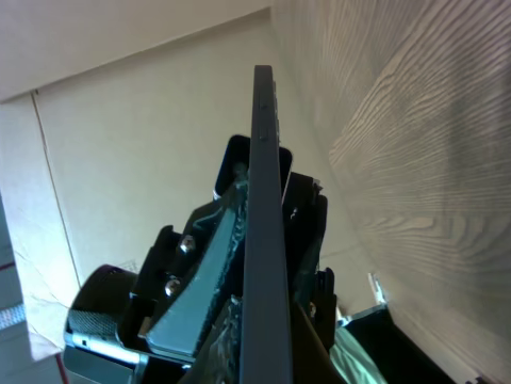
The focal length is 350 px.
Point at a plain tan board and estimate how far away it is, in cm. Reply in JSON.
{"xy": [47, 273], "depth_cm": 85.1}
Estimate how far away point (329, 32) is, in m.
0.476
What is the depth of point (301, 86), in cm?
82.2
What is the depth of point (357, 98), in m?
0.468
